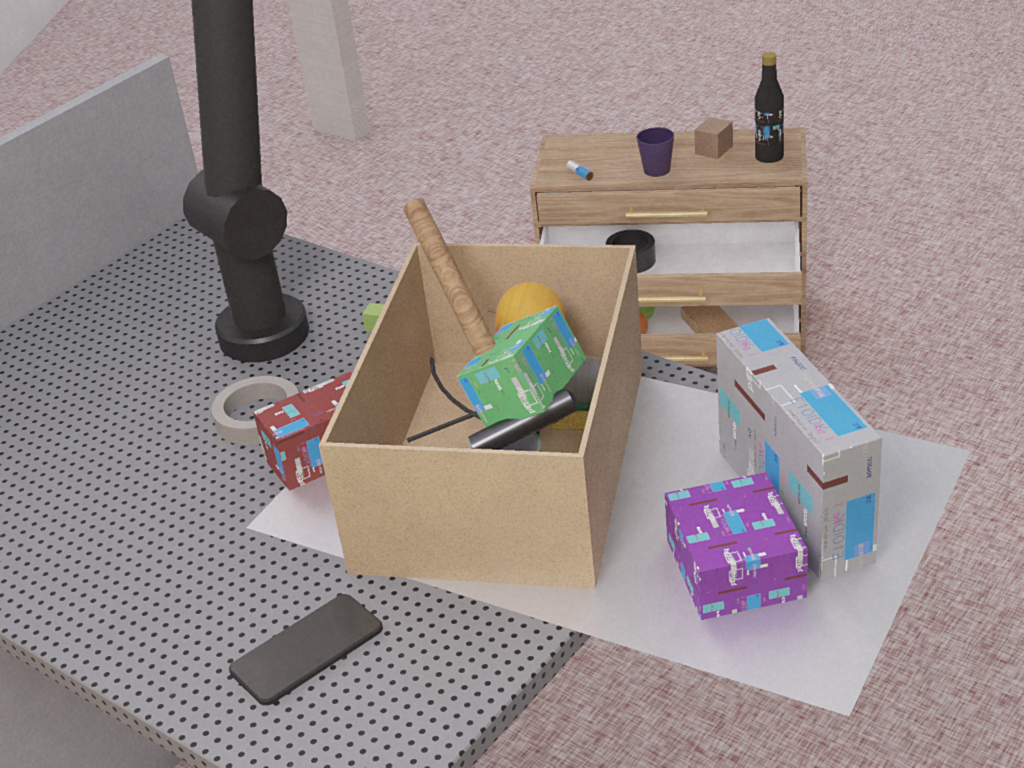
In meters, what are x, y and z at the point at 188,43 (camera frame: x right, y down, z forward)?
(-1.106, -1.164, 5.188)

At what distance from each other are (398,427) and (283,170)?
2.764 m

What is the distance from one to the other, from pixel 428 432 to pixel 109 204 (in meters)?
0.761

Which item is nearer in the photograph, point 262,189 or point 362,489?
point 362,489

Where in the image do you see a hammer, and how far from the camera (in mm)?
(476, 331), 1559 mm

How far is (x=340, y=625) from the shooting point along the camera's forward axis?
4.923 ft

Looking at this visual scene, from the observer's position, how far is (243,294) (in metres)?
1.873

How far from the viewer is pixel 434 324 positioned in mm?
1830

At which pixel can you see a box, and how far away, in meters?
(736, 545), 1.453 meters

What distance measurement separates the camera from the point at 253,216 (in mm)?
1803

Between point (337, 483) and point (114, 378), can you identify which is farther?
point (114, 378)

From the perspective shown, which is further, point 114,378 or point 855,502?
point 114,378

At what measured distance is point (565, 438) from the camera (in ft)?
5.623

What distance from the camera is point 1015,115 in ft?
13.687

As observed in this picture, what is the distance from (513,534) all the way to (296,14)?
3119mm

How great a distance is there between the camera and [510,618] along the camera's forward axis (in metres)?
1.496

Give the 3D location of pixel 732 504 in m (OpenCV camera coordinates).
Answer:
(0.218, 0.119, 1.501)

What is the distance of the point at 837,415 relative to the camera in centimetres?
144.6

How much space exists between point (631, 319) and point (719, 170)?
5.126ft
